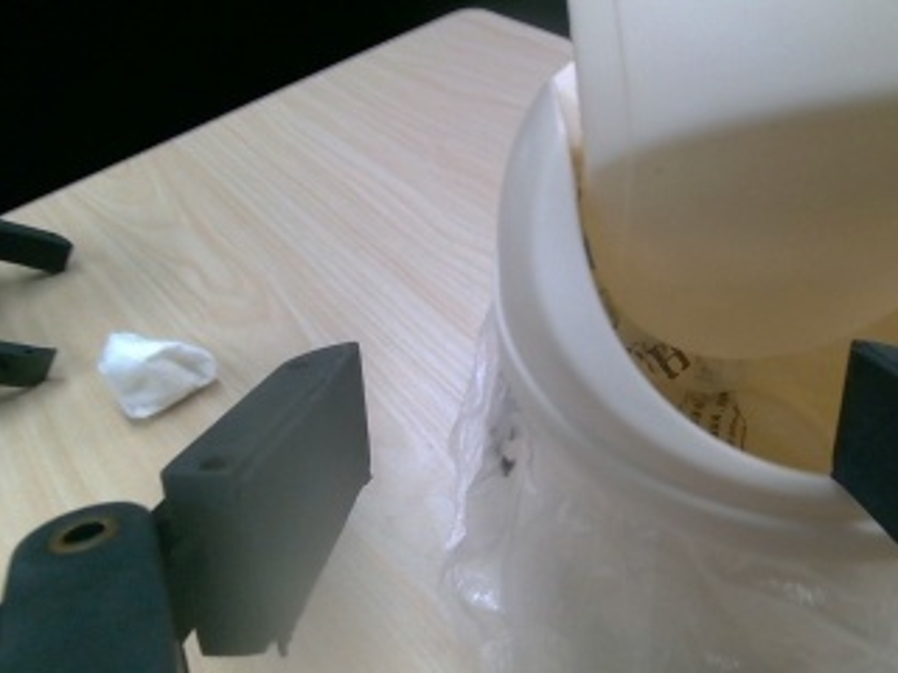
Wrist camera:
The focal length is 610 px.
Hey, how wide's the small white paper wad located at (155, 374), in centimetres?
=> 3.8 centimetres.
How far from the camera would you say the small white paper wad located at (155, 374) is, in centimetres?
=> 27.7 centimetres.
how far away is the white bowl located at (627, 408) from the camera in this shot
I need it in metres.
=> 0.106 metres.
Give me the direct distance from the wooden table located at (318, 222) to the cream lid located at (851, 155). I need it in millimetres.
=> 346 millimetres.
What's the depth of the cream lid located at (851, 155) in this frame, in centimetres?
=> 10.4 centimetres.
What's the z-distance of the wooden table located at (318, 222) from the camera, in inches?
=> 15.2 inches.
